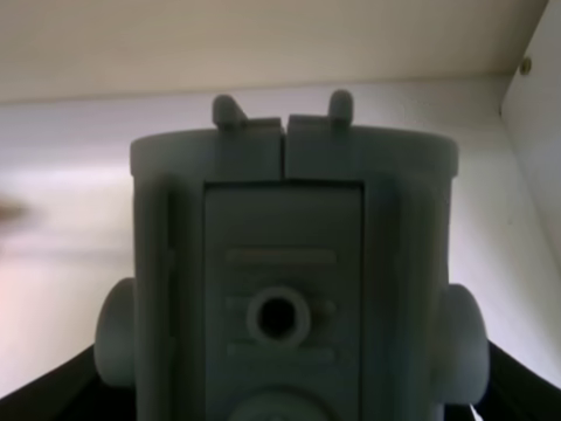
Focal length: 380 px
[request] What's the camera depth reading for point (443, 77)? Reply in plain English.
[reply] Its depth is about 22.1 centimetres.
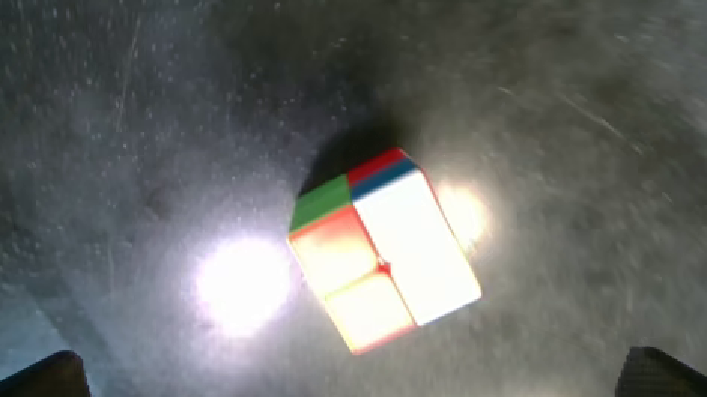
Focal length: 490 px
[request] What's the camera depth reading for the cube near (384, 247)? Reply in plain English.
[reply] Its depth is about 16.7 centimetres.
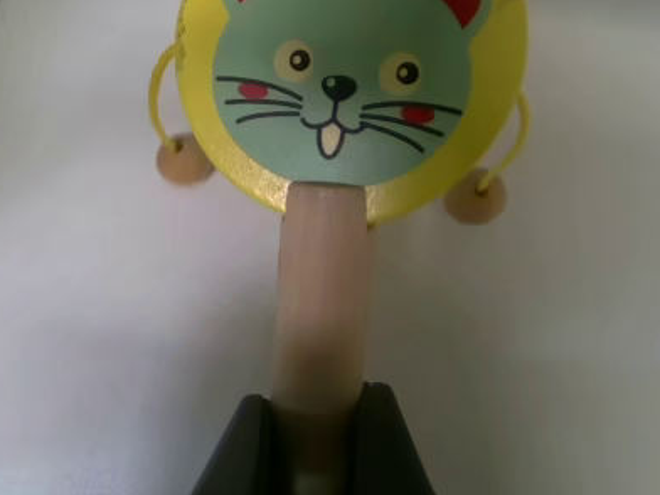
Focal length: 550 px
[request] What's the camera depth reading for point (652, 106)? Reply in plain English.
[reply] Its depth is about 13.7 centimetres.
